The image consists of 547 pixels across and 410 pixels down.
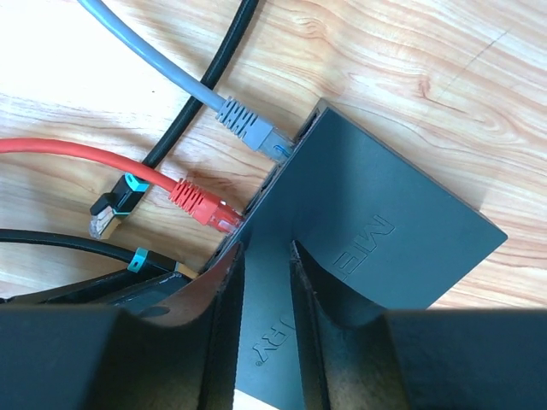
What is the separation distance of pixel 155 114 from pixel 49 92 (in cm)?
5.0

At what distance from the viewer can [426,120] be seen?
14.7 centimetres

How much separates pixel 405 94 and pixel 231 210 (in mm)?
93

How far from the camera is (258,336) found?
168 millimetres

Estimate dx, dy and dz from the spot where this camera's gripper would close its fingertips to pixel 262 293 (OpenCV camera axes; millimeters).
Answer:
(-2, 23, 11)

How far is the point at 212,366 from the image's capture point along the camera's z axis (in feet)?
0.222

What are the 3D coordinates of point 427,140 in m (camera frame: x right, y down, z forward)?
(0.073, -0.029, 0.151)

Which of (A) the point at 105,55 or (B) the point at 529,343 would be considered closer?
(B) the point at 529,343

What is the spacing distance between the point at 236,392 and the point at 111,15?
23.7 cm

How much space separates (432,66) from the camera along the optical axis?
5.42 inches

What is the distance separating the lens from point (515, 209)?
0.164m

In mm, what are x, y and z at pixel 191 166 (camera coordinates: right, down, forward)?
(-39, -18, 163)

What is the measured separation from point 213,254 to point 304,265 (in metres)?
0.086

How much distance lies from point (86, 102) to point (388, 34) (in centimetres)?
13.6

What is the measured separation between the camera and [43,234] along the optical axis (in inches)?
6.87

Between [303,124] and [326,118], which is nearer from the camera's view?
[326,118]

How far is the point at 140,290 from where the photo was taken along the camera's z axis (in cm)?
15.8

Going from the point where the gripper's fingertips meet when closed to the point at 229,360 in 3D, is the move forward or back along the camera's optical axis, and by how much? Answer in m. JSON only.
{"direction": "back", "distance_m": 0.055}

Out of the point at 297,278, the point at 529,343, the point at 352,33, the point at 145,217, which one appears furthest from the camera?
the point at 145,217

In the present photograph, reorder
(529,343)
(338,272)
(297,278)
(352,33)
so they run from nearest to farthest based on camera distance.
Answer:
(529,343), (297,278), (352,33), (338,272)

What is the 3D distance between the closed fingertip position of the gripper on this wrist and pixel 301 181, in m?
0.035

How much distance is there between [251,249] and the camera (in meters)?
0.150

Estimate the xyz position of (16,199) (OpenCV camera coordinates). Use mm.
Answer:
(-136, -2, 175)

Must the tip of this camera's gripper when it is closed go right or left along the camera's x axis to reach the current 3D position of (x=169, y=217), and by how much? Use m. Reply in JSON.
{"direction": "left", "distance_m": 0.052}

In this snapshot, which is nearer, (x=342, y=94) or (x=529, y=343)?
(x=529, y=343)

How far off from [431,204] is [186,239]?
0.402 ft

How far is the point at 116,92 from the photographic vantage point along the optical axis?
149 mm
